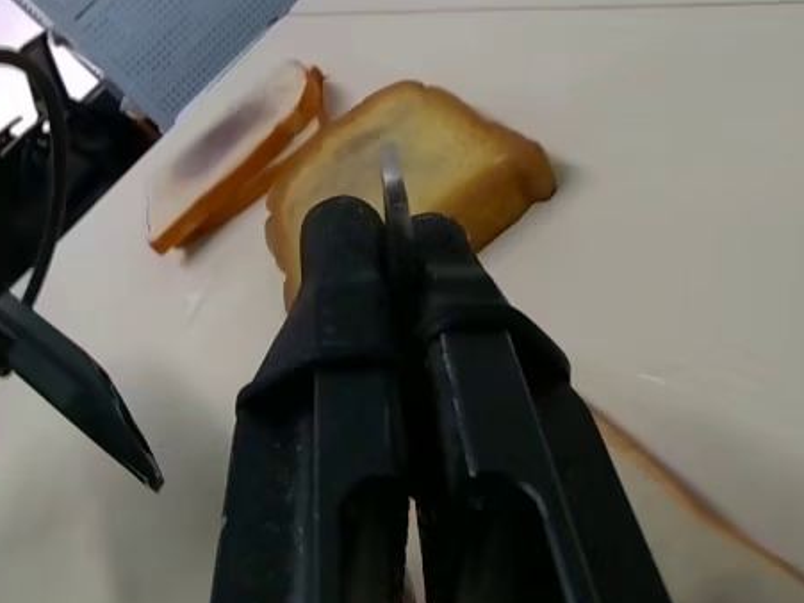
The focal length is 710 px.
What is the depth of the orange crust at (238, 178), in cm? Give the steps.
True size ≈ 12.8 cm
Edge pixels: (180, 245), (321, 85)
Size in pixels = √((321 − 180)² + (245 − 85)²) = 213 px
Depth = focal length × true size ÷ size in pixels = 710 × 12.8 ÷ 213 = 42.7 cm
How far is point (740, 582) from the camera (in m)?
0.127
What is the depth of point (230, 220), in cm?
41.2
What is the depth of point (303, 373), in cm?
6.5
